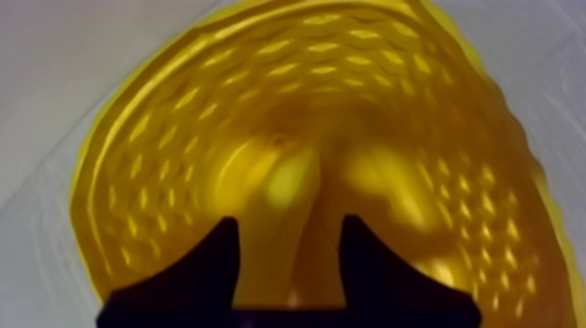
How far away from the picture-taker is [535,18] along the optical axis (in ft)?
0.705

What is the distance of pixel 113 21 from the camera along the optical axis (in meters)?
0.252

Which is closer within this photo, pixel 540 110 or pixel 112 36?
pixel 540 110

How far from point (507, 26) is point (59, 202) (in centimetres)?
41.6

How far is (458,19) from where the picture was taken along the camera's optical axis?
225 mm

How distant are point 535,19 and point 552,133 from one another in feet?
0.327

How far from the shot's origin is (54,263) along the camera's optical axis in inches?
9.73

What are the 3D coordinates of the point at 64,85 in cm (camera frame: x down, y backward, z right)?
(-7.3, -24.7, -21.7)

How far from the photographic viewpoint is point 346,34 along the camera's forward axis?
0.160 meters

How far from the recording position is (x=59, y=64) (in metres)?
0.243

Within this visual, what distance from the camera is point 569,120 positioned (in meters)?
0.200

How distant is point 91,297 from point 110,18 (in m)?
0.249

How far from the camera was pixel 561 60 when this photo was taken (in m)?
0.207

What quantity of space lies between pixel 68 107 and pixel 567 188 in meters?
0.420

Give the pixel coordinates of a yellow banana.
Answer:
[289,187]

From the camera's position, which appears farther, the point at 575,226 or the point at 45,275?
the point at 45,275

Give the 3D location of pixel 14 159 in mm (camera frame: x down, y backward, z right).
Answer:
(-6, -249, -289)

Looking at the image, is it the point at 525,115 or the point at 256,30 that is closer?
the point at 256,30
